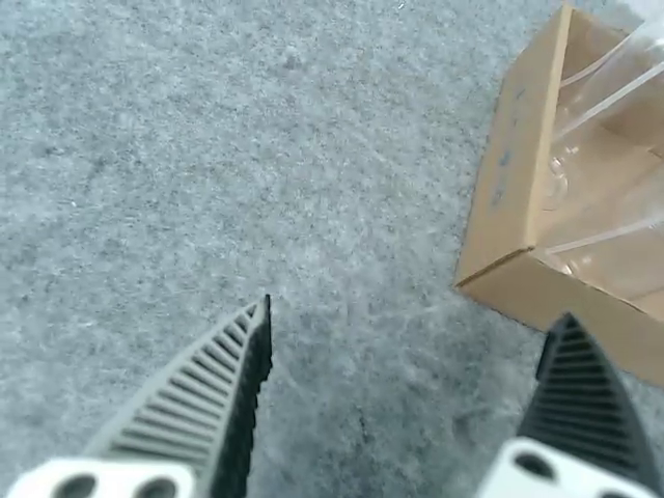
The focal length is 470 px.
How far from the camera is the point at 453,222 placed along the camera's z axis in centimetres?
20.6

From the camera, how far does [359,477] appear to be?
163 millimetres

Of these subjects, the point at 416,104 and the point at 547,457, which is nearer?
the point at 547,457

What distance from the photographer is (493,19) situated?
258mm

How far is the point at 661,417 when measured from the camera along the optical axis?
196mm

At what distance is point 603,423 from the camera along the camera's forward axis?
8.5cm

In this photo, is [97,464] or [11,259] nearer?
[97,464]

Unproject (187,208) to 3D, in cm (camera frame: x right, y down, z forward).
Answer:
(-5.6, -1.7, 18.2)

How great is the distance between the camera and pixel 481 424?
17.8 centimetres

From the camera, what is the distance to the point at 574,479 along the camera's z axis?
2.75 inches

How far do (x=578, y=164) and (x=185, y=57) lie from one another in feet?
0.633

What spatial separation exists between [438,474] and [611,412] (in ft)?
0.319

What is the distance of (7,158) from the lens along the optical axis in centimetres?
17.4

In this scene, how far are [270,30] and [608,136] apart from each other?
0.592 ft

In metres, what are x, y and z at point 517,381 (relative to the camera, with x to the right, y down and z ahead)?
(0.074, 0.051, 0.187)

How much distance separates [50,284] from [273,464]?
98mm

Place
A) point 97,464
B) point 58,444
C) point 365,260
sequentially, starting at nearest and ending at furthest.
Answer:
point 97,464, point 58,444, point 365,260

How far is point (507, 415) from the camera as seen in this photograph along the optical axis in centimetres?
18.2

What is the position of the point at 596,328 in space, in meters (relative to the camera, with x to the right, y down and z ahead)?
(0.100, 0.029, 0.178)

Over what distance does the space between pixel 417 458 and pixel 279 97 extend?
0.521 ft

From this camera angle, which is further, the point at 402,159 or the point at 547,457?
the point at 402,159

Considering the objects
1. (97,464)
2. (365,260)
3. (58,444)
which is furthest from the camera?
(365,260)
